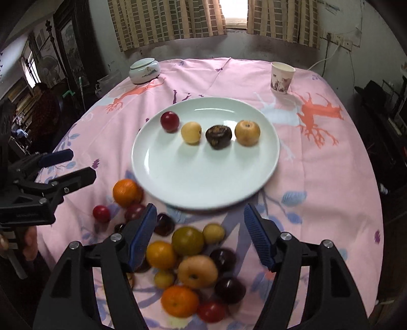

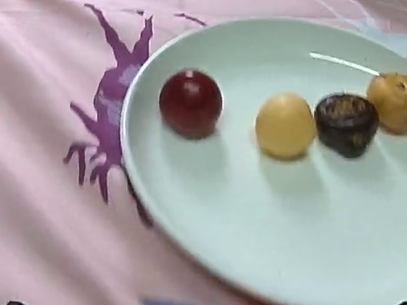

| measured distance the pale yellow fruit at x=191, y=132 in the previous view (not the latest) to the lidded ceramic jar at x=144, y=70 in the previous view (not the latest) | 17.4 in |
